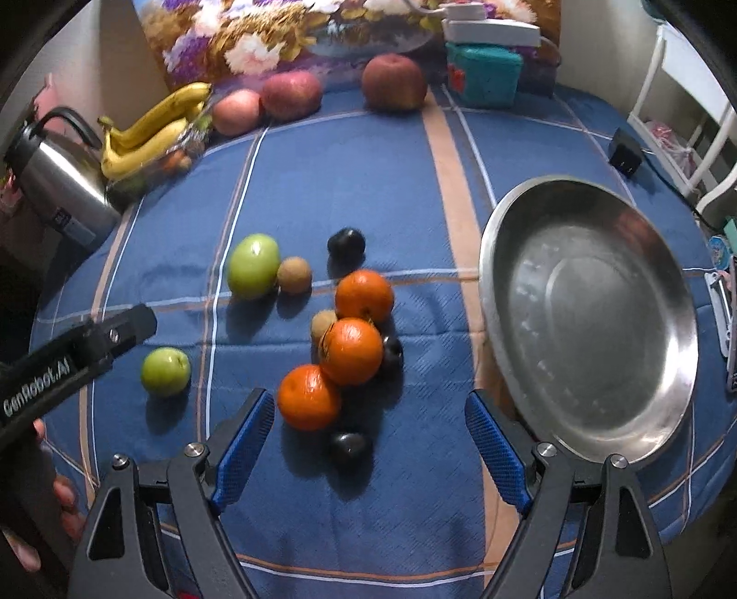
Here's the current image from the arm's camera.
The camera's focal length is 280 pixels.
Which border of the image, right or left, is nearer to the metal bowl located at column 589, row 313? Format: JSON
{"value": "right"}
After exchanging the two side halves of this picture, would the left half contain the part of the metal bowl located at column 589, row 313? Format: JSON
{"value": "yes"}
